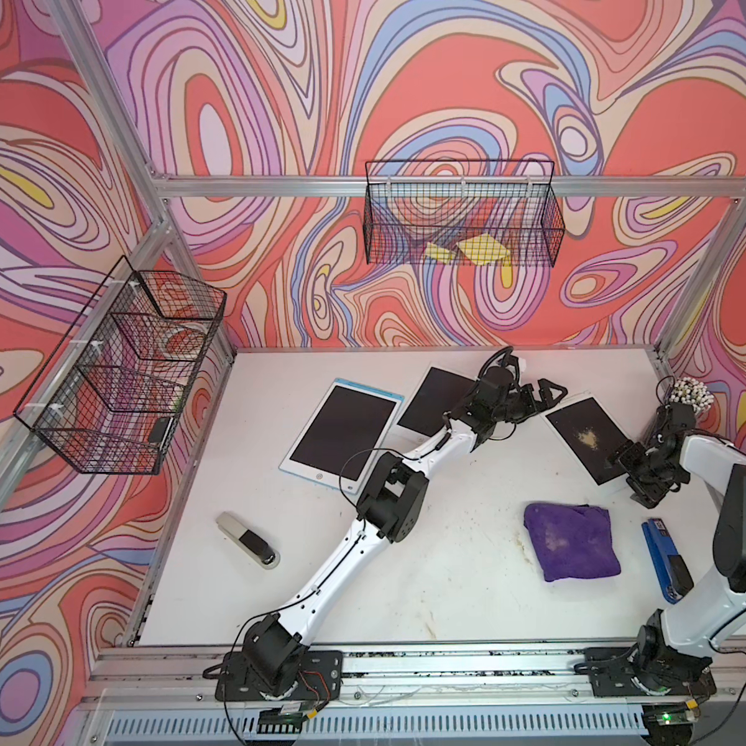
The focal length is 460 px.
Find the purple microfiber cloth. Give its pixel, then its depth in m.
(571, 541), 0.849 m
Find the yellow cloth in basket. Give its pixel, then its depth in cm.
(482, 249), 92.6 cm
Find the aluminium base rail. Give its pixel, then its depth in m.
(531, 695), 0.740 m
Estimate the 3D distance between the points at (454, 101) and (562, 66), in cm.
19.3
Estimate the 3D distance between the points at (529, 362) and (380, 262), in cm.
46.1
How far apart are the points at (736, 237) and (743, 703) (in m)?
0.879
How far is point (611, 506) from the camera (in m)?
0.939
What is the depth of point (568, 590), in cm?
83.5
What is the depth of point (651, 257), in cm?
106.1
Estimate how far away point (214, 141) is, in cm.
86.1
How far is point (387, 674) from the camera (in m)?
0.764
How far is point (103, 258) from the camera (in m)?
0.791
